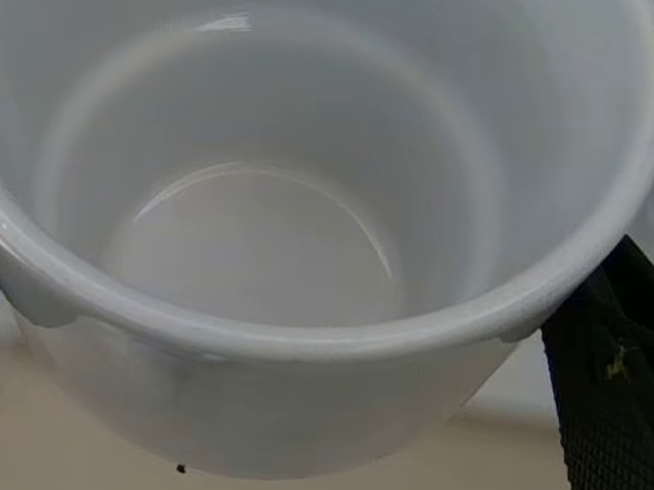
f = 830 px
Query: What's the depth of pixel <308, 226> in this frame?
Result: Approx. 14.3 centimetres
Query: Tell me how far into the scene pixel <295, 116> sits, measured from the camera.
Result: Approx. 14.1 centimetres
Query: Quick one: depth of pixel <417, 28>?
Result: Approx. 12.8 centimetres
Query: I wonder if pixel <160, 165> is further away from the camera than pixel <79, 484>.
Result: No
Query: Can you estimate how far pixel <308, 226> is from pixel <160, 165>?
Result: Approx. 2.7 centimetres
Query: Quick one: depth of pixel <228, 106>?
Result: Approx. 13.9 centimetres
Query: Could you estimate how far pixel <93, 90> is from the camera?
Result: Approx. 12.4 centimetres
